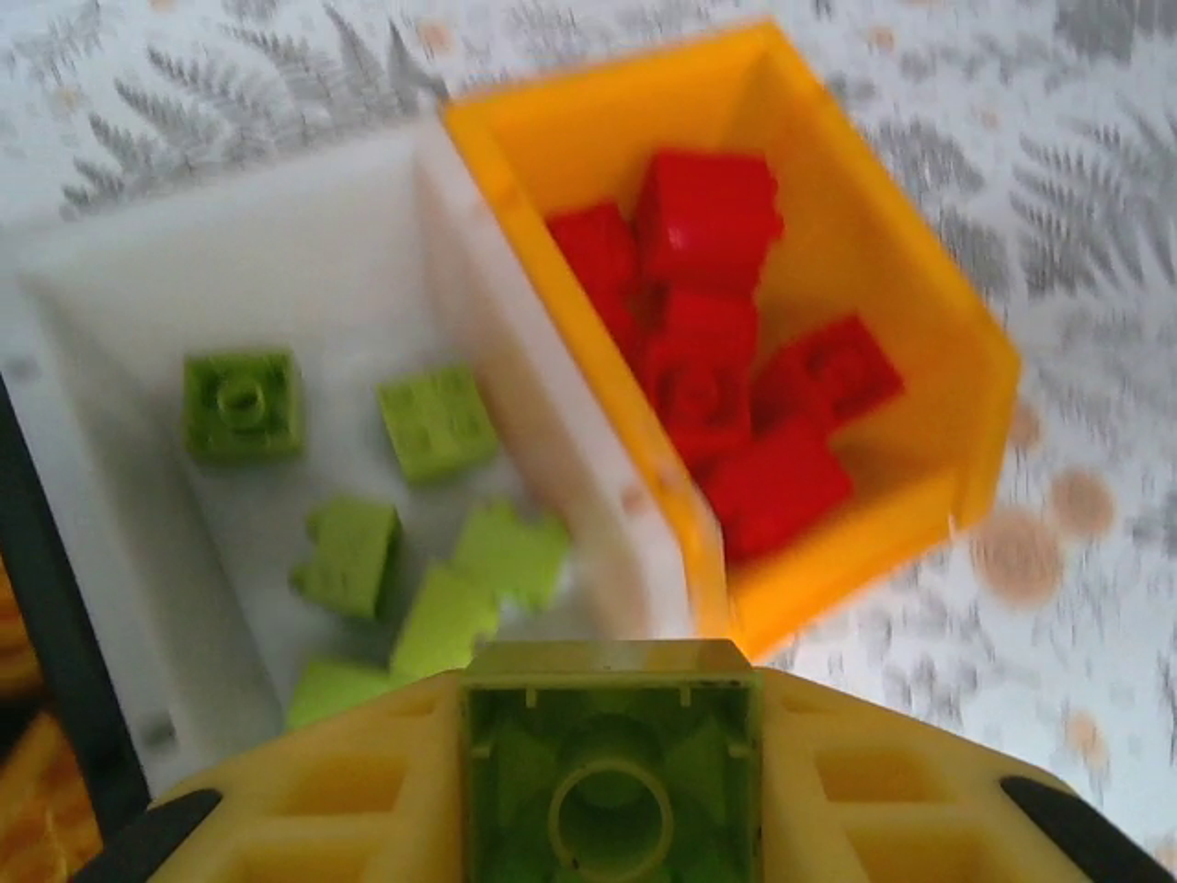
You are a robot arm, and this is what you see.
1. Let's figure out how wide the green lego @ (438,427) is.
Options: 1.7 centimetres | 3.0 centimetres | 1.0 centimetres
3.0 centimetres
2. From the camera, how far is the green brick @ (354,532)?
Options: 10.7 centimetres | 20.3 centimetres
20.3 centimetres
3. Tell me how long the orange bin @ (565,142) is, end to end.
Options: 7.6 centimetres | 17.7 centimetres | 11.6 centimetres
17.7 centimetres
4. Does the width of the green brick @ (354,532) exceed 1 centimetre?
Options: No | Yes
Yes
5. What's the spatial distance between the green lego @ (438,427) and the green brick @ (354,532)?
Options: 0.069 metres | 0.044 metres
0.044 metres
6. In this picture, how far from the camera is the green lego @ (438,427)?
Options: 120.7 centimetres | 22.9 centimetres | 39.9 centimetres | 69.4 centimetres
22.9 centimetres
